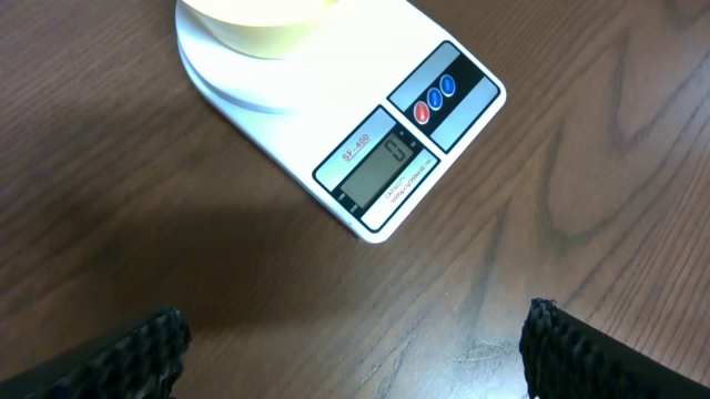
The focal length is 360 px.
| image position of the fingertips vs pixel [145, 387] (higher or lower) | higher |
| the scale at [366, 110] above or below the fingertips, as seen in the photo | above |
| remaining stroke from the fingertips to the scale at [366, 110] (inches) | 7 |
